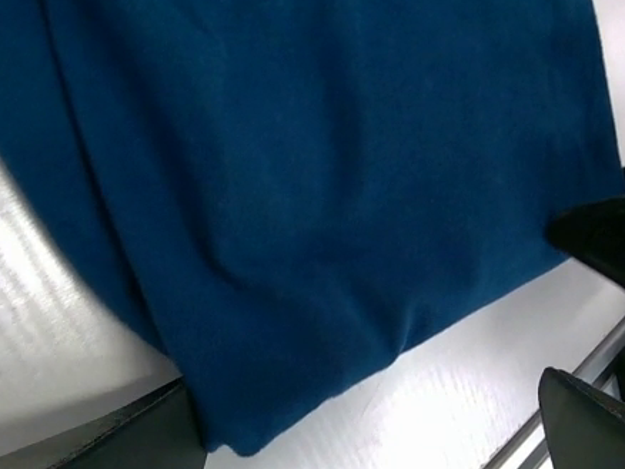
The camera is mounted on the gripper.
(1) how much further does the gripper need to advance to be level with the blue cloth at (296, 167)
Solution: Approx. 44 mm
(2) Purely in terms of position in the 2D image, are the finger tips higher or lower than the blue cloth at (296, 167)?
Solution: Lower
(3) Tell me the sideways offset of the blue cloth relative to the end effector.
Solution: 21 mm to the left
